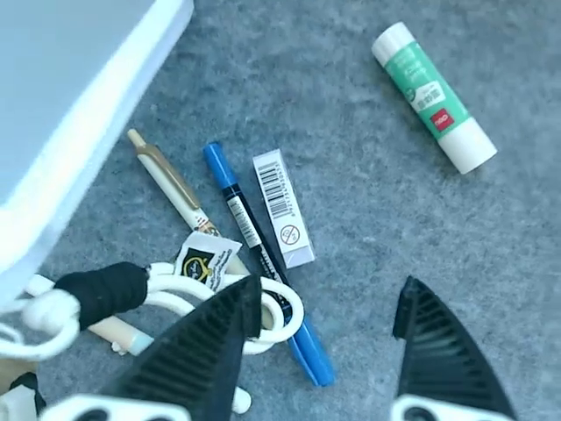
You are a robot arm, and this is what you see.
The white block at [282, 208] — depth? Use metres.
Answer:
0.203 metres.
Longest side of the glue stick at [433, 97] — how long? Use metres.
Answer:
0.083 metres.
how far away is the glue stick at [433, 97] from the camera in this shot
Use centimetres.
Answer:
19.8 centimetres.
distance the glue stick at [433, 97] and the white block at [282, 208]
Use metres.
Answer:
0.094 metres.
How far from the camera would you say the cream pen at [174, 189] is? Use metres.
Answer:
0.216 metres.
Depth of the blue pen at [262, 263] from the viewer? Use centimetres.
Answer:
21.1 centimetres.
